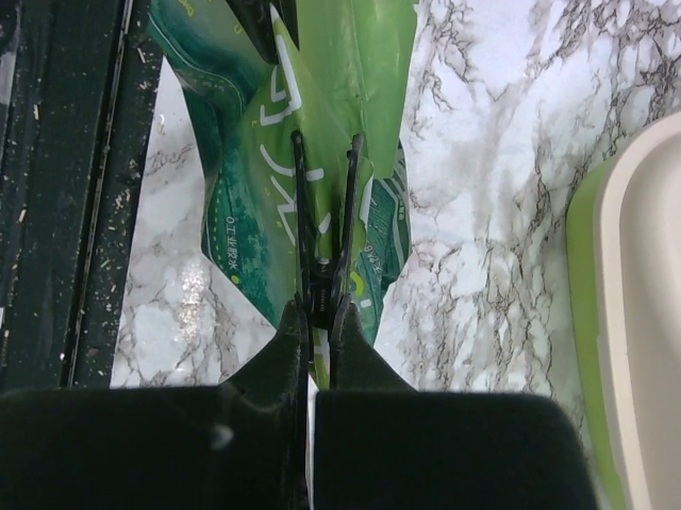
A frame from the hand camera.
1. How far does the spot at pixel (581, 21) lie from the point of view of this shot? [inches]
Looks like 12.6 inches.
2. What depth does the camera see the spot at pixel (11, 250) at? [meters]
The camera is 0.305 meters from the spot at pixel (11, 250).
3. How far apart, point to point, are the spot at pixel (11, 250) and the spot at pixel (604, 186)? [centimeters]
Roughly 41.0 centimeters in a straight line.
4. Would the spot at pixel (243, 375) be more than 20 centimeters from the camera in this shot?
no
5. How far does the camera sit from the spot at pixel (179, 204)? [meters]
Looks like 0.312 meters.
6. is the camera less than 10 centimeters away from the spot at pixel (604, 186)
no
